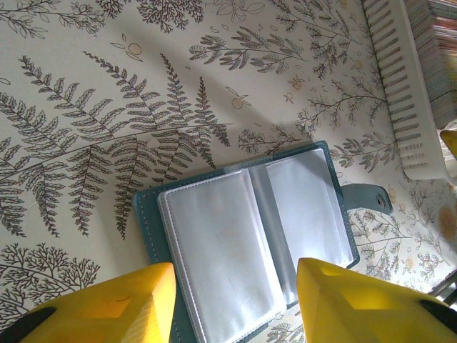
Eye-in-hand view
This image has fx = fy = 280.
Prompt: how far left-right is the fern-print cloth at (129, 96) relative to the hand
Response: left: 2.4 in

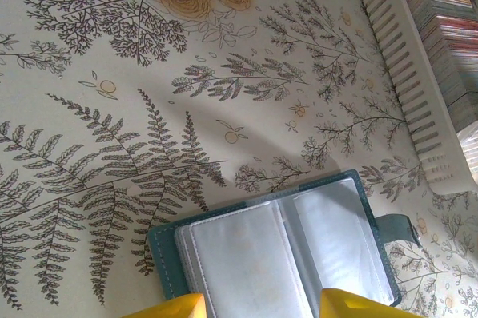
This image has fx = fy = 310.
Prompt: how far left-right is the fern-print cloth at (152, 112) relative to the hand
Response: left: 2.4 in

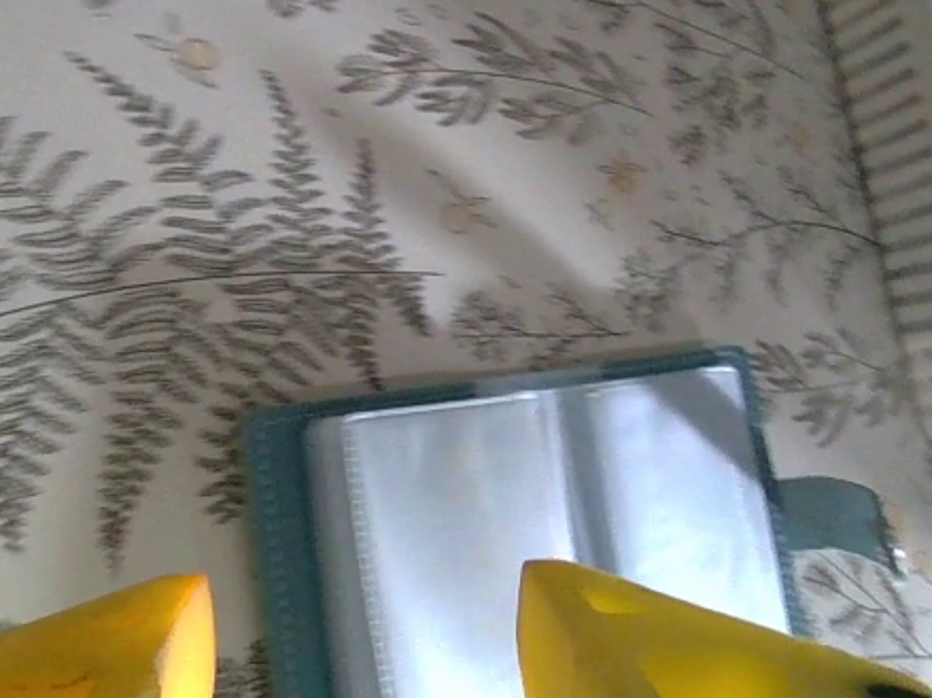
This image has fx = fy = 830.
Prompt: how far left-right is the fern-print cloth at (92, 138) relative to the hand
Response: left: 2.1 in

